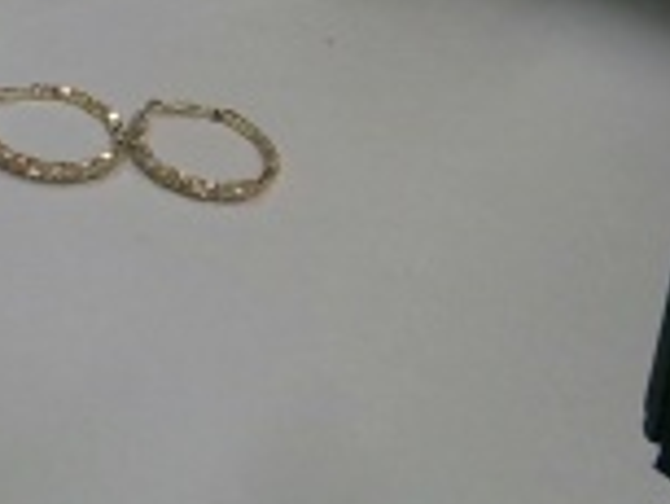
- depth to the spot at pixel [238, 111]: 293 millimetres.
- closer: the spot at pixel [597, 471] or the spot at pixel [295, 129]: The spot at pixel [597, 471].
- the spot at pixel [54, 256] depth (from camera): 218 millimetres.
